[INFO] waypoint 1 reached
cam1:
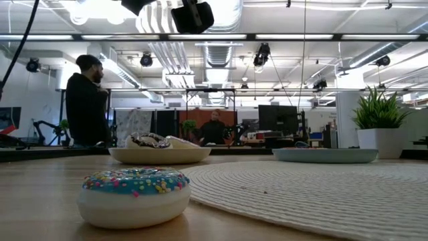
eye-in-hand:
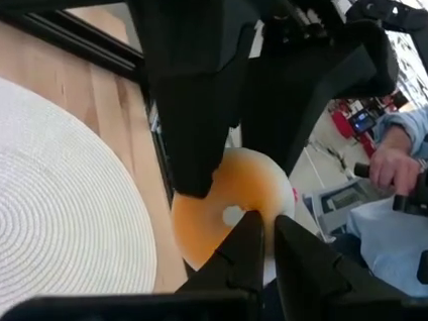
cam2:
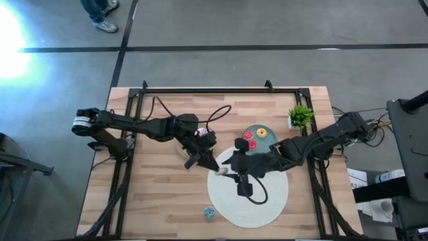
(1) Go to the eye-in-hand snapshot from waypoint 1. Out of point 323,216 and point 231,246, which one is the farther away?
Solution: I'd go with point 323,216.
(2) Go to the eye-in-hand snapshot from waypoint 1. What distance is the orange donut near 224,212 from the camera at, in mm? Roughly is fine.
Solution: 112 mm or so.
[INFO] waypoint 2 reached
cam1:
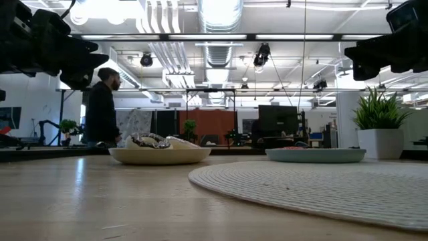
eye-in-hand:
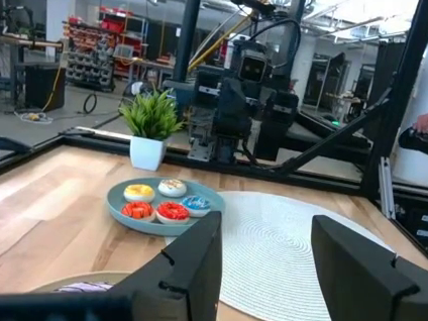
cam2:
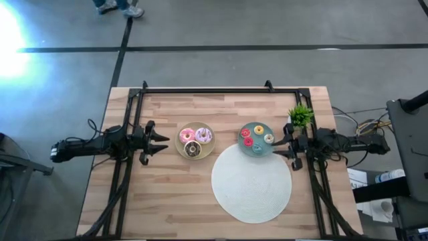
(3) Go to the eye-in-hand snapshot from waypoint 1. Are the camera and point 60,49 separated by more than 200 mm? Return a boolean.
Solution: True
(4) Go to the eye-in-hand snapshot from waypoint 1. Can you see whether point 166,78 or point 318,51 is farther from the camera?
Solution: Point 318,51 is further away.
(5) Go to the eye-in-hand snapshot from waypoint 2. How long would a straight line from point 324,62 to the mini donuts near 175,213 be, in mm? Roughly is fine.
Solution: Roughly 3585 mm in a straight line.
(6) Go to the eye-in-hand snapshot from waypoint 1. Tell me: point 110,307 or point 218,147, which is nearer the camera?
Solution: Point 110,307, I think.
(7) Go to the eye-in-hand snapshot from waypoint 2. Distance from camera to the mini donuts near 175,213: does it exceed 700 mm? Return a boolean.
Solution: False
